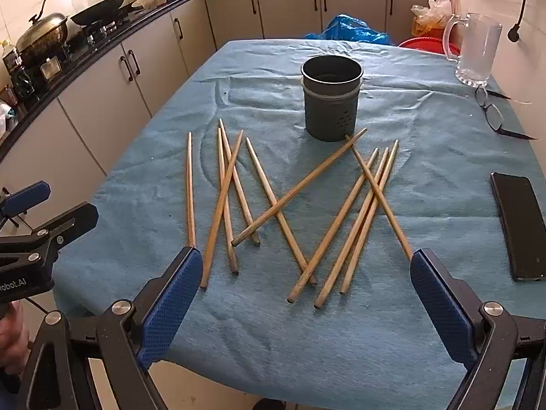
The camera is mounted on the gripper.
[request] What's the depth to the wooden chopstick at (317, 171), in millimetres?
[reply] Roughly 340mm.
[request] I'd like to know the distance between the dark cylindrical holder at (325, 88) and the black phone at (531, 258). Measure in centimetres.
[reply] Roughly 33.0cm.
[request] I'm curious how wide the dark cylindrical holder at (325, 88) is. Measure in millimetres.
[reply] Roughly 69mm.
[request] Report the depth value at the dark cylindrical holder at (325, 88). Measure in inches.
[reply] Roughly 12.7in.
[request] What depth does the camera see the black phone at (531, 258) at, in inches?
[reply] Roughly 9.2in.
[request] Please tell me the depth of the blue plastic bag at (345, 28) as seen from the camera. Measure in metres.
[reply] Roughly 0.919m.
